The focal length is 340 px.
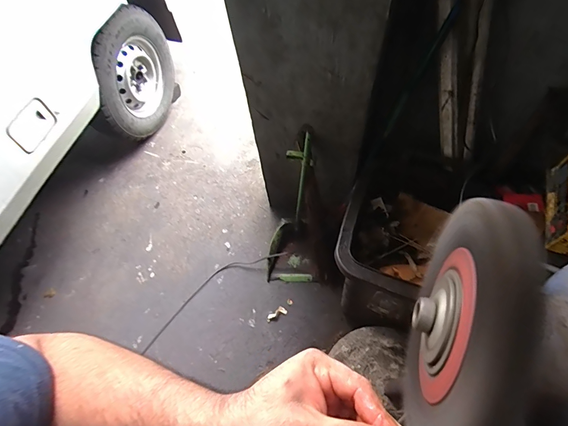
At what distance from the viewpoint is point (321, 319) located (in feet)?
4.611

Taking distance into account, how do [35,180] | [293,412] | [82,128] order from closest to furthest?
1. [293,412]
2. [35,180]
3. [82,128]

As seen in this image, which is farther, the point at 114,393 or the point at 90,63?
the point at 90,63

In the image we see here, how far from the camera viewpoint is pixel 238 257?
1650 mm

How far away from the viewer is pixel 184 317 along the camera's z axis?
152.7cm

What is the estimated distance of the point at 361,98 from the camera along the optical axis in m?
0.903

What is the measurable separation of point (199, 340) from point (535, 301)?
144.3 centimetres

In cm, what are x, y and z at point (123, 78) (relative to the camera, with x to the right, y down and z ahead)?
(-94.6, -79.8, 207.3)

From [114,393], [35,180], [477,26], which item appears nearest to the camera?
[114,393]

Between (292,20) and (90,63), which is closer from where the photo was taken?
(292,20)

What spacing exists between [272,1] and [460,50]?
46.4 centimetres

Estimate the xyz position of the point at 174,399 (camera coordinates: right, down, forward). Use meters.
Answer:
(-0.084, 0.143, 0.267)

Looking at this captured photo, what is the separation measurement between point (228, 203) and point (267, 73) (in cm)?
104.9

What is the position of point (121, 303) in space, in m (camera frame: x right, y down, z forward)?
(-0.765, 0.430, 1.660)

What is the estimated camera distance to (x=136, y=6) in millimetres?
2094

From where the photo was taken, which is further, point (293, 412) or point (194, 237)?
point (194, 237)

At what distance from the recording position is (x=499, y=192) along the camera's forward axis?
101.4 centimetres

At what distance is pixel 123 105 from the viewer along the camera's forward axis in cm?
204.3

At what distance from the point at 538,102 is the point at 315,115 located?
1.979 ft

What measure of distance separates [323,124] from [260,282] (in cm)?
79.3

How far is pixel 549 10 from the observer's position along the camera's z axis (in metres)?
0.762

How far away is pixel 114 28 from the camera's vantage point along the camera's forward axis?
1875mm

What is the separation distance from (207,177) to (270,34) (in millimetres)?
1339
